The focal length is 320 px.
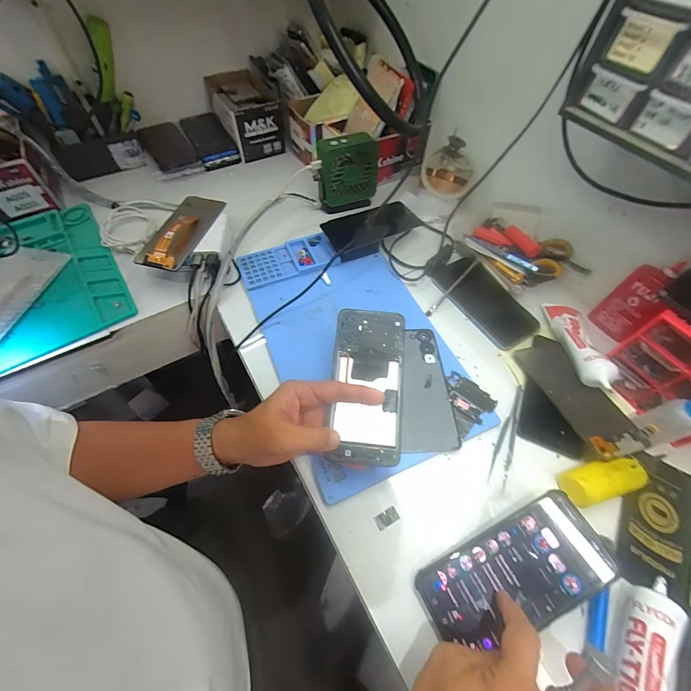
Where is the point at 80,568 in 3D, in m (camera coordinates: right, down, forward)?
(-0.179, 0.151, 0.219)

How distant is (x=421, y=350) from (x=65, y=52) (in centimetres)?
77.9

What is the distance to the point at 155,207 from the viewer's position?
0.575m

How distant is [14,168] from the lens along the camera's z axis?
1.657ft

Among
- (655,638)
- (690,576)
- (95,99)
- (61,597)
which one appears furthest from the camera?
(95,99)

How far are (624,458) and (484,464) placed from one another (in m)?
0.138

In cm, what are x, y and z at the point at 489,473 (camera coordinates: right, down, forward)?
(15.7, 14.0, 35.3)

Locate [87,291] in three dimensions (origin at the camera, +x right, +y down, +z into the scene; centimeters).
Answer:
(-37.8, -8.0, 47.5)

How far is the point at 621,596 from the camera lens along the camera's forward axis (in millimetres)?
296

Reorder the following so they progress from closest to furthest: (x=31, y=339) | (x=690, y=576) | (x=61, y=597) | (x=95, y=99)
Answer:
(x=61, y=597)
(x=690, y=576)
(x=31, y=339)
(x=95, y=99)

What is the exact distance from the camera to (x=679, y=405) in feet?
1.097

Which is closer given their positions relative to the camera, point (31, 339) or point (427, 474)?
point (427, 474)

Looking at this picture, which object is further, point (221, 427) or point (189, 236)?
point (189, 236)

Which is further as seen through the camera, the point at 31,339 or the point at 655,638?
the point at 31,339

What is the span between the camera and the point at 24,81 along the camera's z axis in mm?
560

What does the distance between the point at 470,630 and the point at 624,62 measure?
19.55 inches

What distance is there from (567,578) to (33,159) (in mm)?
898

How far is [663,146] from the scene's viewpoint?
0.274 m

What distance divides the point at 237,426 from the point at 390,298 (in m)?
0.274

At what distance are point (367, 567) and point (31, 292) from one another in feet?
1.885

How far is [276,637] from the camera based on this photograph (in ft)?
1.348

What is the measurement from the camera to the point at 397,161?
60.7cm

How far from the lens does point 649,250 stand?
0.410m
